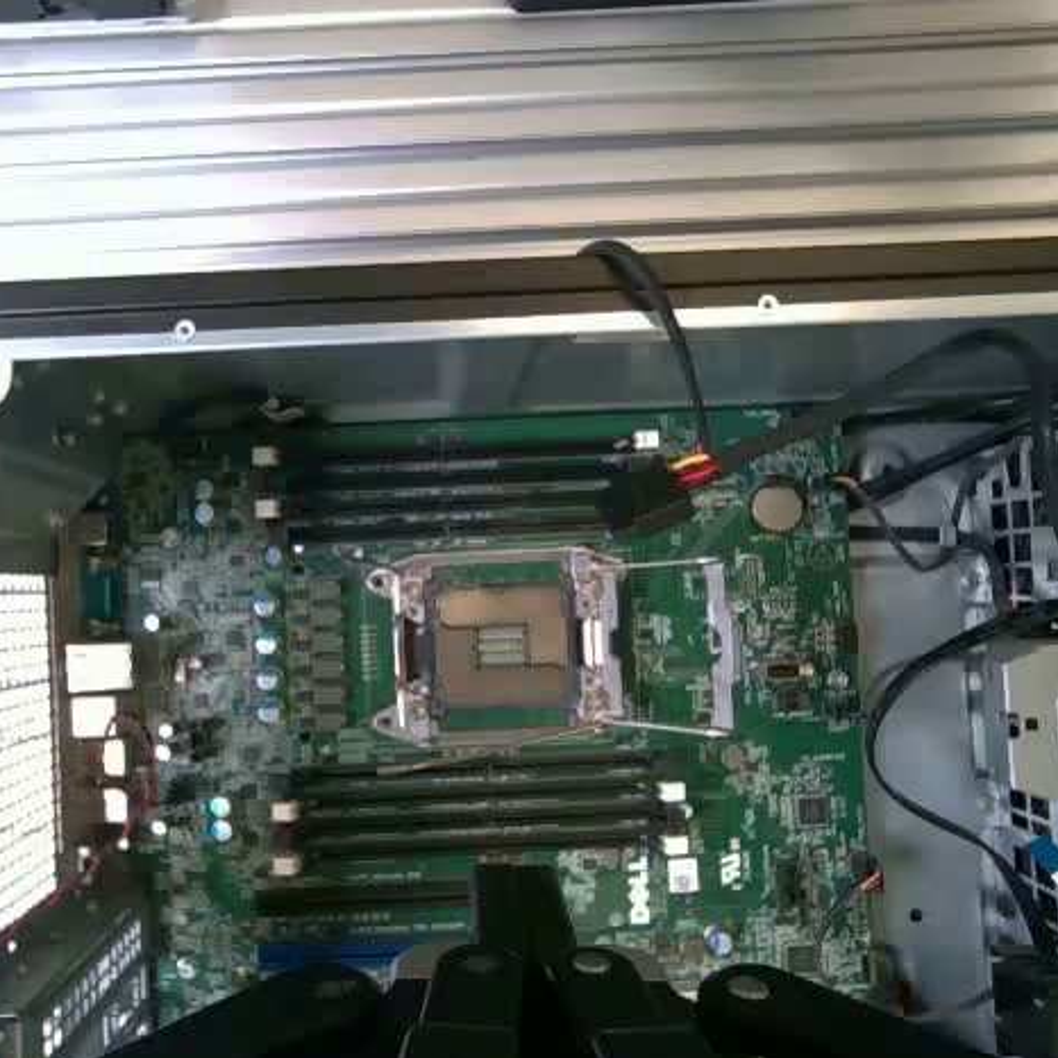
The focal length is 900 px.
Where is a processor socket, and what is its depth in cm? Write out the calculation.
Pixel: (507, 659)
Opposite edges: (395, 652), (612, 642)
Size in the image = √((612 − 395)² + (652 − 642)²) = 217 px
True size ≈ 8.7 cm
Depth = focal length × true size ÷ size in the image = 900 × 8.7 ÷ 217 = 36.1 cm
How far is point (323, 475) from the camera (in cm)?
36.2
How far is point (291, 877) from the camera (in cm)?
34.9
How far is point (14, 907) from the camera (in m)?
0.289
